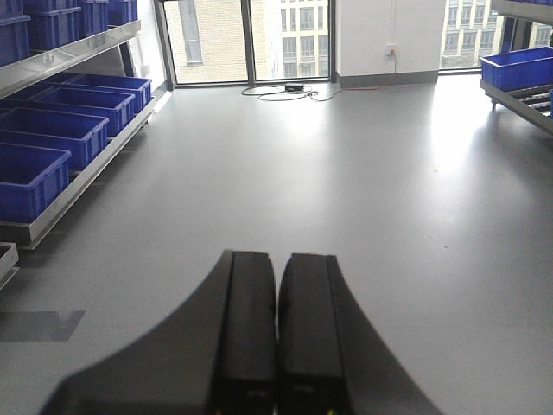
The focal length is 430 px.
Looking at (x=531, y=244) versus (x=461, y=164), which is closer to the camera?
(x=531, y=244)

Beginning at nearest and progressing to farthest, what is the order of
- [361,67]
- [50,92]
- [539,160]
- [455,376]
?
[455,376]
[539,160]
[50,92]
[361,67]

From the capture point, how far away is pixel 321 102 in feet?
11.611

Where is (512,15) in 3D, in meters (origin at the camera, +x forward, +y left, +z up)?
(2.632, -1.448, 1.044)

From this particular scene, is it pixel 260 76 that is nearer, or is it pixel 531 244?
pixel 531 244

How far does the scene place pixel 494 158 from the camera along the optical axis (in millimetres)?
2339

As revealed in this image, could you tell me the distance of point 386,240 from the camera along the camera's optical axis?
1705 mm

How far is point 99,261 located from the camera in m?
1.681

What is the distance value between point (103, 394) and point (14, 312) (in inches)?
65.38

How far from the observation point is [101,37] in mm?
2370

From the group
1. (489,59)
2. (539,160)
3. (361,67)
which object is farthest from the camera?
(361,67)

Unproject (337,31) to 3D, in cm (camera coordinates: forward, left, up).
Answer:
(395.4, -58.6, 143.4)

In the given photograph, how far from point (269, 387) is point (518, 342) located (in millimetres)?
1396

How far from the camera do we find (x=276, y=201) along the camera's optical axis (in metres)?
2.055

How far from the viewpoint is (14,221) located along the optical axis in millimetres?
1523

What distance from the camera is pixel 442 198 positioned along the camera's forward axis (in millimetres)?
1980

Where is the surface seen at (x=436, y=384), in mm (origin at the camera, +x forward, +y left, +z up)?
(1127, -423, -511)

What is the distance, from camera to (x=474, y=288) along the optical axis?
1.438 meters

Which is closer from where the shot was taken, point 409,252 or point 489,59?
point 409,252

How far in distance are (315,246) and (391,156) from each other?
992mm

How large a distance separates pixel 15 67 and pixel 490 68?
274.9cm

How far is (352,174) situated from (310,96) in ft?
5.404

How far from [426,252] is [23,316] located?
1.434 meters
